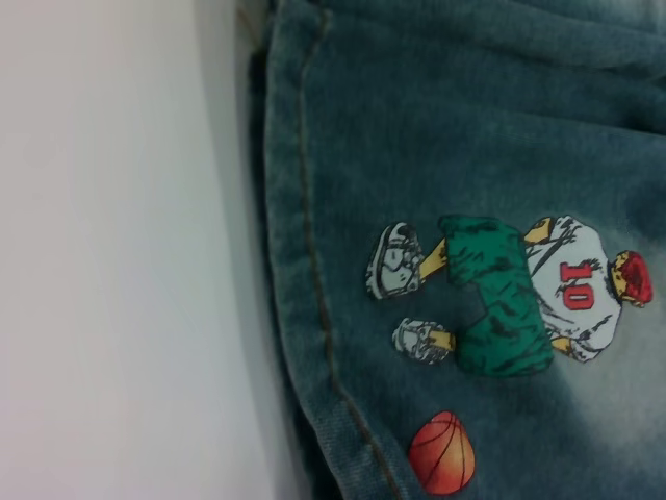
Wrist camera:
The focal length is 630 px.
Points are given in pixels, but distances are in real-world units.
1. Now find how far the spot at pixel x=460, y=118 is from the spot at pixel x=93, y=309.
~13.6 centimeters.
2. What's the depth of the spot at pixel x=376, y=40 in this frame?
~19.8 centimeters.
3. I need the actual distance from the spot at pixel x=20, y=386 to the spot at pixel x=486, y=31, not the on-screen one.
~17.7 centimeters.
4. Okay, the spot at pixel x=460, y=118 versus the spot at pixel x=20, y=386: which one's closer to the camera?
The spot at pixel x=20, y=386.
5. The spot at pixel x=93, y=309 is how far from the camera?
~15.3 centimeters.
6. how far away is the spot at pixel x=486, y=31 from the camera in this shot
~21.7 centimeters.
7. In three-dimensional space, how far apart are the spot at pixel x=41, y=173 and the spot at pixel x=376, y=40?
~10.7 centimeters.
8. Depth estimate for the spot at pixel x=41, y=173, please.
~14.9 centimeters.
